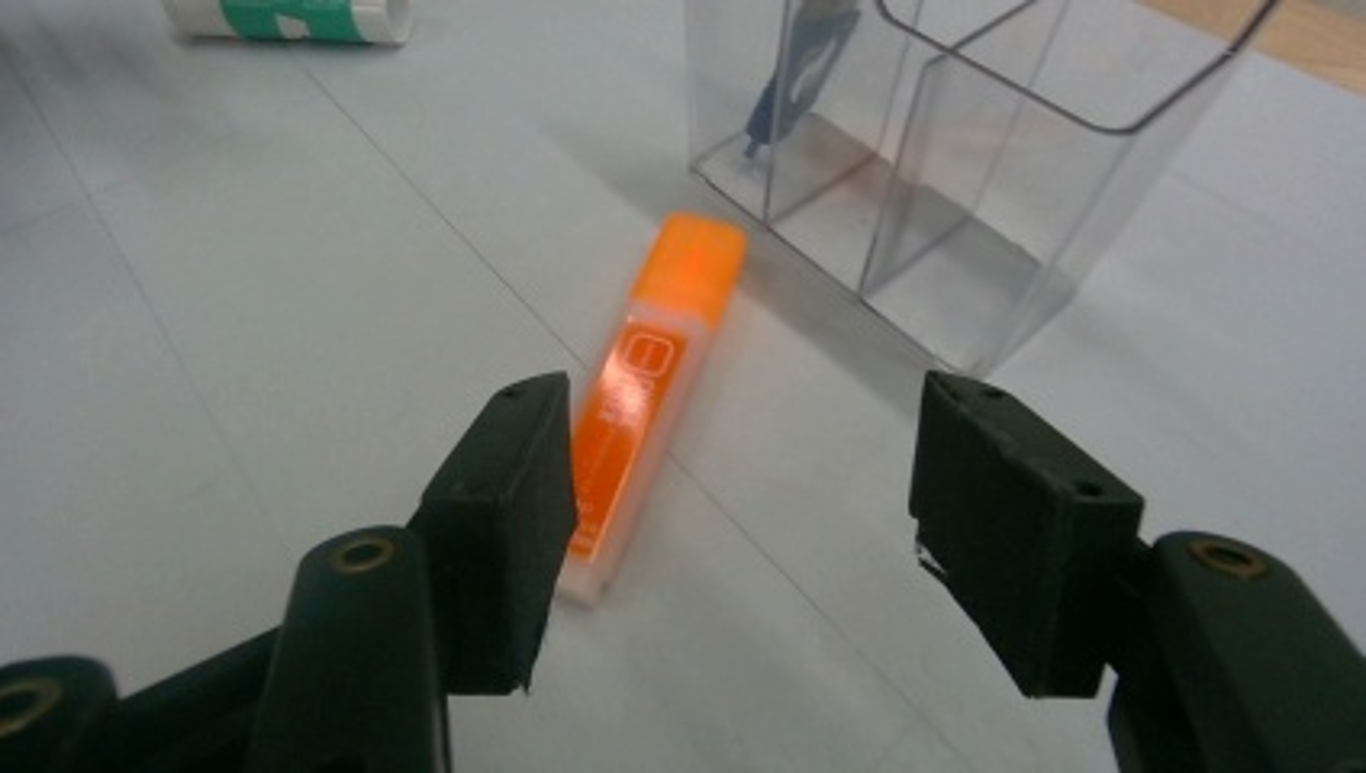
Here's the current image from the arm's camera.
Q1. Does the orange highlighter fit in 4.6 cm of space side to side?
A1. yep

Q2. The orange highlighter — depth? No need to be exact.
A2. Roughly 20 cm.

